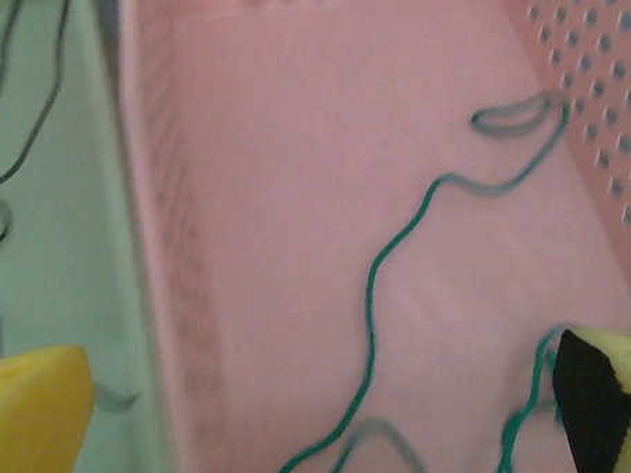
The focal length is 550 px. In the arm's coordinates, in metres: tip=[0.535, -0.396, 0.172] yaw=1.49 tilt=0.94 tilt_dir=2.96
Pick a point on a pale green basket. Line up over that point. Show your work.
Pale green basket: at (87, 183)
Going straight down, the gripper lands at: (278, 404)
Offset right in the image ~ -0.091 m
Offset up in the image ~ 0.095 m
Image right, in the arm's axes = (cos(yaw), sin(yaw)) = (cos(1.49), sin(1.49)) = (0.081, 0.997)
Image up, in the arm's axes = (-sin(yaw), cos(yaw)) = (-0.997, 0.081)
Move = offset right * image right + offset up * image up = -0.091 * (0.081, 0.997) + 0.095 * (-0.997, 0.081) = (-0.102, -0.083) m
New position = tip + move = (0.535, -0.396) + (-0.102, -0.083) = (0.433, -0.479) m
Length of the move = sqrt((-0.102)**2 + (-0.083)**2) = 0.132 m
Lined up already (within 0.02 m)? 0.132 >= 0.02, so no
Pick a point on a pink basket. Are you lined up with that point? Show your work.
Pink basket: at (143, 100)
Going straight down, the gripper lands at: (278, 404)
Offset right in the image ~ -0.054 m
Offset up in the image ~ 0.095 m
Image right, in the arm's axes = (cos(yaw), sin(yaw)) = (cos(1.49), sin(1.49)) = (0.081, 0.997)
Image up, in the arm's axes = (-sin(yaw), cos(yaw)) = (-0.997, 0.081)
Move = offset right * image right + offset up * image up = -0.054 * (0.081, 0.997) + 0.095 * (-0.997, 0.081) = (-0.099, -0.046) m
New position = tip + move = (0.535, -0.396) + (-0.099, -0.046) = (0.436, -0.442) m
Length of the move = sqrt((-0.099)**2 + (-0.046)**2) = 0.109 m
Lined up (within 0.02 m)? 0.109 >= 0.02, so no
